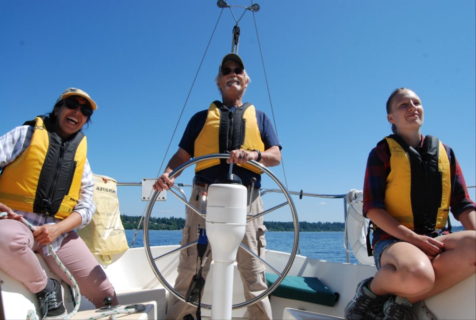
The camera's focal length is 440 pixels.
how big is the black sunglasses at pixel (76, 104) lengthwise 0.15 m
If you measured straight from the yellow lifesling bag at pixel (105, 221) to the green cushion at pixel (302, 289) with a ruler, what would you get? 1.24 m
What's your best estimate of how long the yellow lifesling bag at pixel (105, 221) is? 0.53 m
